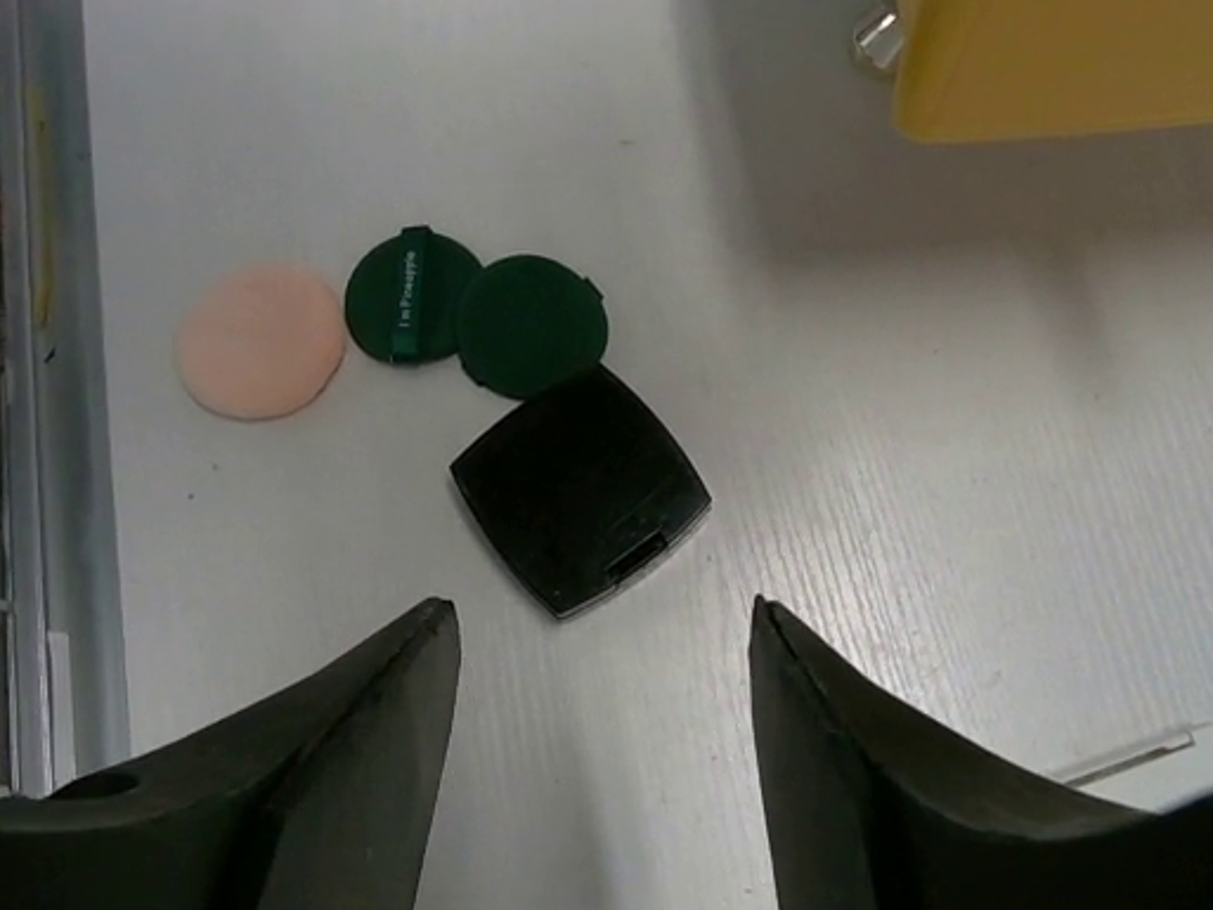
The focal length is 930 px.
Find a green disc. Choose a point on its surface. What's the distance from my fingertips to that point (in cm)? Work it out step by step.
Where the fingertips would meet: pixel (602, 623), depth: about 14.9 cm
Green disc: pixel (533, 327), depth: about 32.4 cm
Forward = object depth - fingertip depth = 32.4 - 14.9 = 17.5 cm
Right of the fingertips: about -3.2 cm
Down from the fingertips: about -8.4 cm
Straight-line distance = sqrt(forward^2 + right^2 + down^2) = sqrt(17.5^2 + (-3.2)^2 + (-8.4)^2) = 19.7 cm
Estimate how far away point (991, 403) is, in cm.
32.4
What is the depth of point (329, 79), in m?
0.361
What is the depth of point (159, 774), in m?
0.079
